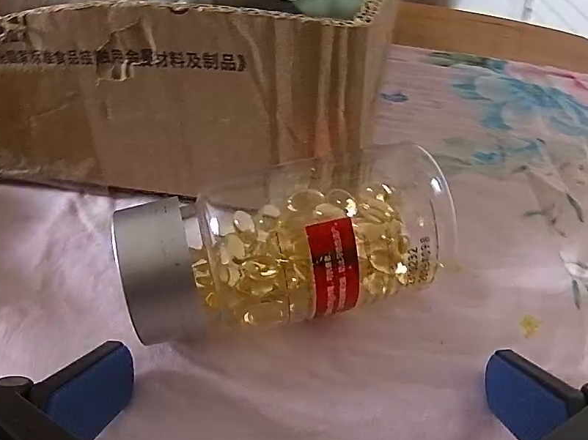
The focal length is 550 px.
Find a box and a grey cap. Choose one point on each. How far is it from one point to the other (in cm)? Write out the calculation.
Box: pixel (128, 94), depth ~ 17.4 cm
Grey cap: pixel (152, 256), depth ~ 13.5 cm
Offset in the image plane ~ 5.6 cm
Depth offset = 17.4 - 13.5 = 3.9 cm
Distance = sqrt(offset in the image plane**2 + depth offset**2) = sqrt(5.6**2 + 3.9**2) = 6.8 cm
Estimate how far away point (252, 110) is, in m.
0.170
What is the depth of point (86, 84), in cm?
17.4
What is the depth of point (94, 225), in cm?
19.6
